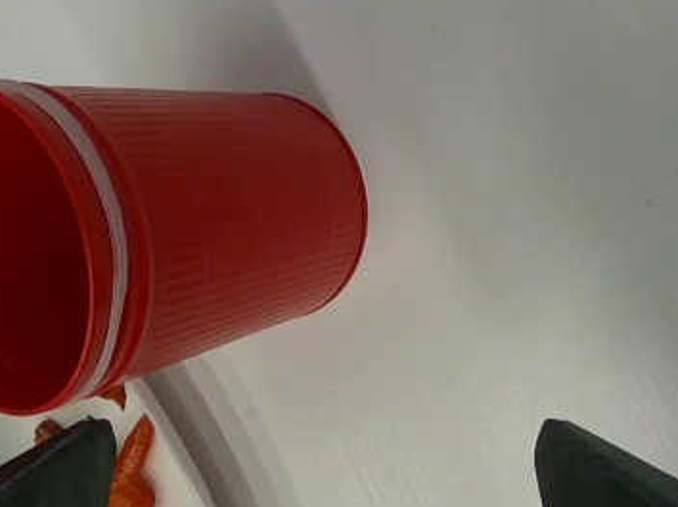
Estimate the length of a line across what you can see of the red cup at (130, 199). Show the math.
Physical size: about 9.2 cm
Endpoints: (130, 90), (130, 375)
Size in the image = 375 - 90 = 285 px
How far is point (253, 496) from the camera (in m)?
0.406
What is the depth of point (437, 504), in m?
0.343
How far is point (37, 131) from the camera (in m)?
0.200
